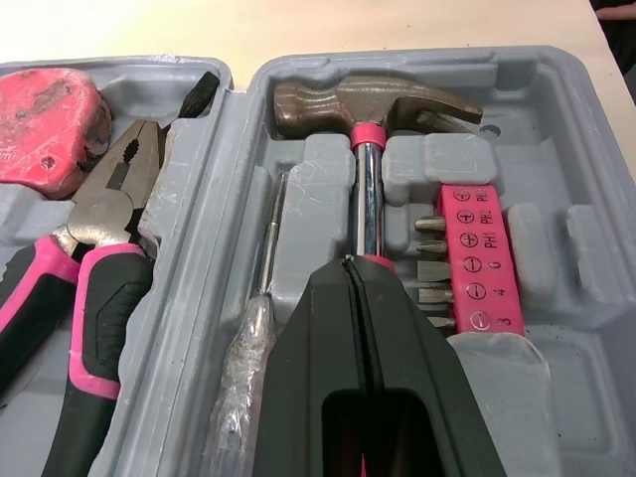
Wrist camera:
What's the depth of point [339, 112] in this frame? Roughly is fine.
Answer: 14 centimeters
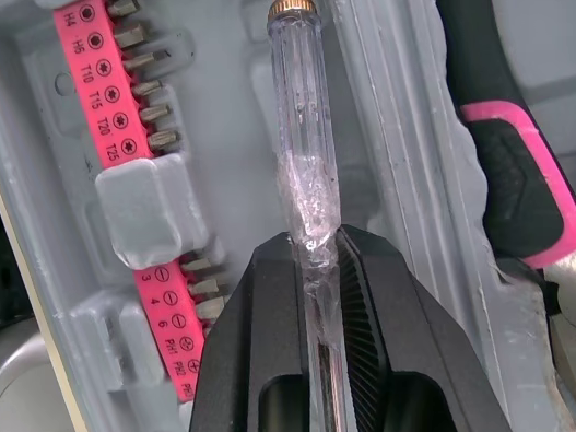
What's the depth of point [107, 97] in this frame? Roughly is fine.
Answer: 12 centimeters
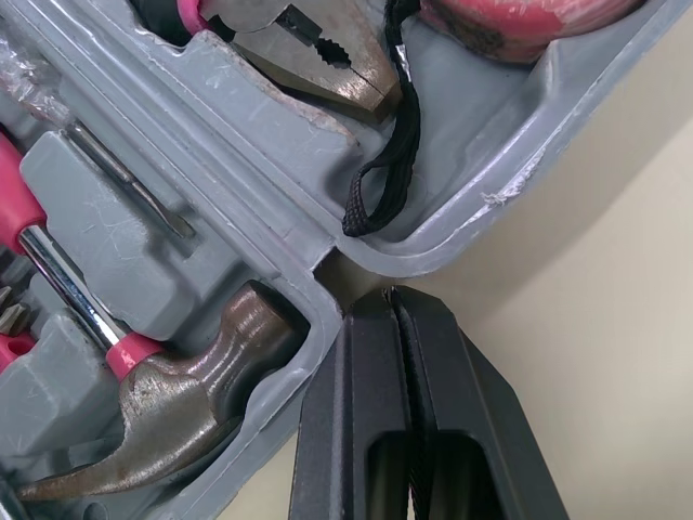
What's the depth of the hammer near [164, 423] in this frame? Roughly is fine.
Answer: 9 centimeters
